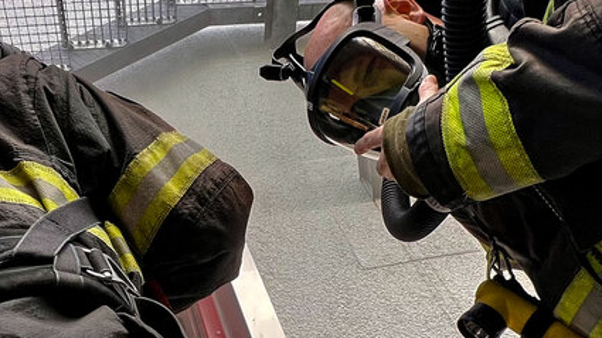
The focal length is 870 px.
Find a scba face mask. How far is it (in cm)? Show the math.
Pixel: (353, 72)
Edges: (309, 126), (391, 28)
Apparent span = sqrt((391 - 309)^2 + (126 - 28)^2) = 128 px
Real span: about 16.2 cm
Distance from the camera = focal length * real span / apparent span = 870 * 16.2 / 128 = 110.1 cm
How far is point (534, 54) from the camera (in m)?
0.808
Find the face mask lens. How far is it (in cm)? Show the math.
Pixel: (359, 88)
Edges: (325, 135), (390, 48)
Apparent span = sqrt((390 - 325)^2 + (135 - 48)^2) = 109 px
Real span: about 13.7 cm
Distance from the camera = focal length * real span / apparent span = 870 * 13.7 / 109 = 109.3 cm
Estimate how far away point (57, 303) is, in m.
0.746
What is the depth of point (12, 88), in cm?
90.3
